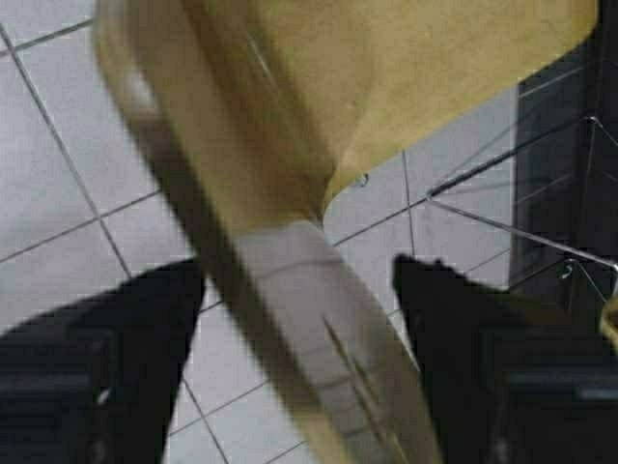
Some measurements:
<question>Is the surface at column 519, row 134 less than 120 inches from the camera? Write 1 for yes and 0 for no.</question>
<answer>1</answer>
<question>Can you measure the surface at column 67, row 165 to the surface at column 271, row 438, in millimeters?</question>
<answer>854 millimeters</answer>
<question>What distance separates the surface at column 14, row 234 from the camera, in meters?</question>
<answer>0.923 meters</answer>
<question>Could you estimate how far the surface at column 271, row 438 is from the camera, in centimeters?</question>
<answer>150.2 centimeters</answer>
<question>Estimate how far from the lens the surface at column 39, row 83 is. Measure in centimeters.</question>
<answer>83.9 centimeters</answer>
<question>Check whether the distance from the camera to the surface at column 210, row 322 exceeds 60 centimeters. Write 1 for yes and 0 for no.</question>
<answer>1</answer>
